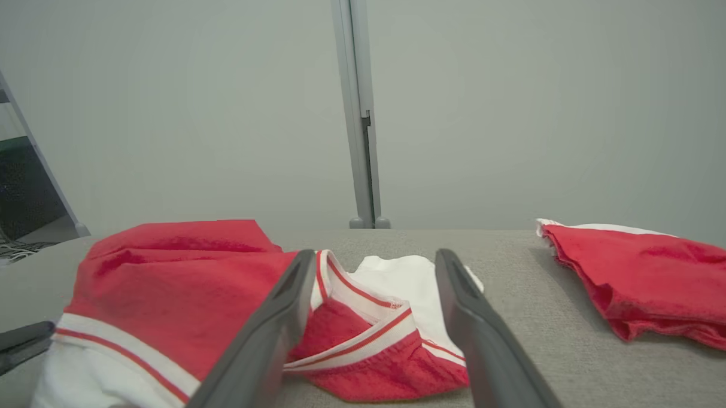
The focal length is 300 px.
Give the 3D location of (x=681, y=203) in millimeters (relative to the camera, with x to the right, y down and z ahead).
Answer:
(691, -4, 601)

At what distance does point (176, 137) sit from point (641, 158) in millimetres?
1090

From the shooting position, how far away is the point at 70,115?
0.826 meters

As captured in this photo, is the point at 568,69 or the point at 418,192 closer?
the point at 568,69

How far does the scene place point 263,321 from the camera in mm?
73

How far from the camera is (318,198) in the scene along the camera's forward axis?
0.794 m

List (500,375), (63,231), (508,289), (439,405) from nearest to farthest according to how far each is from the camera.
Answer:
(500,375) → (439,405) → (508,289) → (63,231)

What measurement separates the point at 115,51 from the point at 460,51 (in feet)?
2.639

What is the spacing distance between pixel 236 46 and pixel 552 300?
0.760 m

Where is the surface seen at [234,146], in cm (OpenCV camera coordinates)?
(-32.8, -14.7, 77.9)

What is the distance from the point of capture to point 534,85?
0.596 m

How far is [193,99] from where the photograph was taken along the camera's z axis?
29.48 inches

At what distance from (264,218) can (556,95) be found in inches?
29.70

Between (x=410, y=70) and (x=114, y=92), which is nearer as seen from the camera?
(x=410, y=70)

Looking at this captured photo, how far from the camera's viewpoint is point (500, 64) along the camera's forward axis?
1.959 feet

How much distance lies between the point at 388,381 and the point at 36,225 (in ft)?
8.244

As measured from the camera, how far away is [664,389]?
0.164 metres

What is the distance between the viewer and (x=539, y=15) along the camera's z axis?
553 millimetres

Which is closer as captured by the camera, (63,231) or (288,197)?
(288,197)

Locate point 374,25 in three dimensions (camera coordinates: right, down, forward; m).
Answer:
(0.023, -0.358, 0.622)

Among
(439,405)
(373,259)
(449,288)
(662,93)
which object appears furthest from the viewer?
(662,93)

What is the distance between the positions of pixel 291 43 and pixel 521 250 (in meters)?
0.615

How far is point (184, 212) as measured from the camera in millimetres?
891
